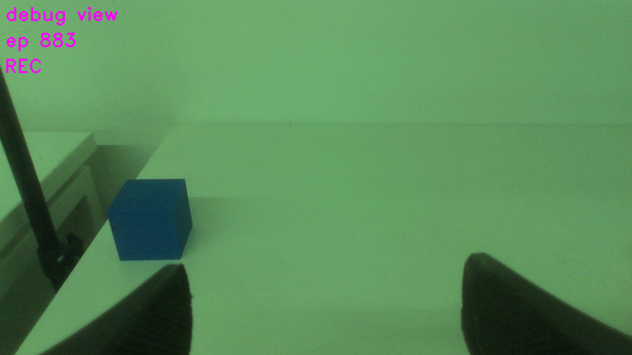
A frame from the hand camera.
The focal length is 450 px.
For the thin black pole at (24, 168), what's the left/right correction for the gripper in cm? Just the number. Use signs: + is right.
-28.5
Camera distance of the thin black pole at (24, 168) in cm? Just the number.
43.2
